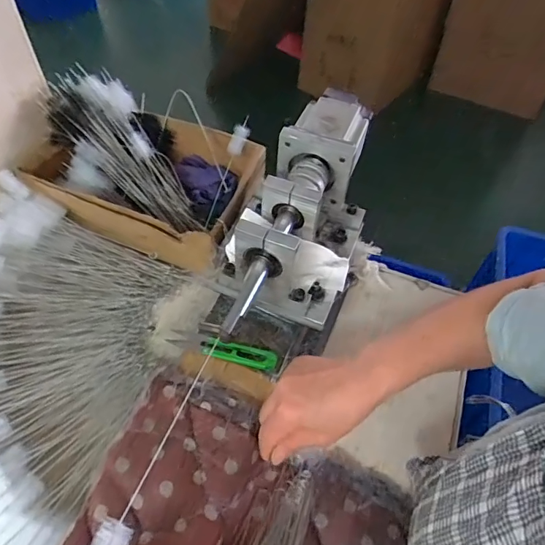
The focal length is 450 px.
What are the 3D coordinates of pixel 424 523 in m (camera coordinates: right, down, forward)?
(0.103, 0.170, 0.310)

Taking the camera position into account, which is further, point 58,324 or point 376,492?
point 58,324

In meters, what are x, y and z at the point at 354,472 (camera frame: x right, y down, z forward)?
(0.082, 0.198, 0.451)

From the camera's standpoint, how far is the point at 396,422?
19.73 inches

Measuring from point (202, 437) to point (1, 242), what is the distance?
32.9cm

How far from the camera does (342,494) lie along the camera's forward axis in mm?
436

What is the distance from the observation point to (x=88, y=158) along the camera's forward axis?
23.49 inches

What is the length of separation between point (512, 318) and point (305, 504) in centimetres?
25.2

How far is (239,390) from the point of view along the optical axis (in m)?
0.454

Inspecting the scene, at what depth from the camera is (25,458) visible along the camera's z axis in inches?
15.62

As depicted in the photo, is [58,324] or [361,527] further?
[58,324]

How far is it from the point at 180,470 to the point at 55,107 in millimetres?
471

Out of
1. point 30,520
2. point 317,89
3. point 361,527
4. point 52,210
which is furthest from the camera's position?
point 317,89

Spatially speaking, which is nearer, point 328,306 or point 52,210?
point 328,306

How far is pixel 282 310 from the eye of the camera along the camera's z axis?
1.593 ft

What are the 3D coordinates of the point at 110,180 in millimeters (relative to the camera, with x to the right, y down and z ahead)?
(-222, -126, 607)

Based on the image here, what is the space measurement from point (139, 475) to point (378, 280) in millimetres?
370

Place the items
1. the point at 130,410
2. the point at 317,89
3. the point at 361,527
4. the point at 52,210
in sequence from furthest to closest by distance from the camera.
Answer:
1. the point at 317,89
2. the point at 52,210
3. the point at 130,410
4. the point at 361,527

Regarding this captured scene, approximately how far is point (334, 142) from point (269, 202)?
0.345ft

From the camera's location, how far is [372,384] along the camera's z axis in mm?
386

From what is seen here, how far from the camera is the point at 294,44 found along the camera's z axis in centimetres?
244.9

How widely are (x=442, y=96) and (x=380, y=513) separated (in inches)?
92.57

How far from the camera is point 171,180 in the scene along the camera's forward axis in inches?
24.03
